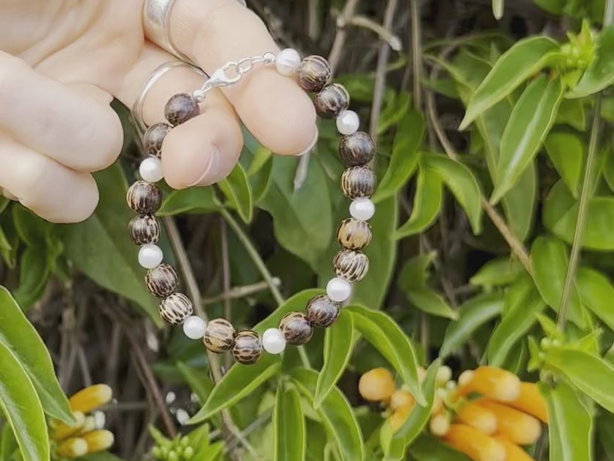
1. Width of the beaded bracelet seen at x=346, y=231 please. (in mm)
Roughly 73 mm.
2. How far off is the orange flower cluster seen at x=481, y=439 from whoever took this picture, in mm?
I'd estimate 319 mm.
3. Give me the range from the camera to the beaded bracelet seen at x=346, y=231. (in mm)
Maybe 286 mm.
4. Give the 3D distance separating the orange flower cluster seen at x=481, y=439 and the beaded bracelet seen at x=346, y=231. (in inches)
Approximately 2.9 in.
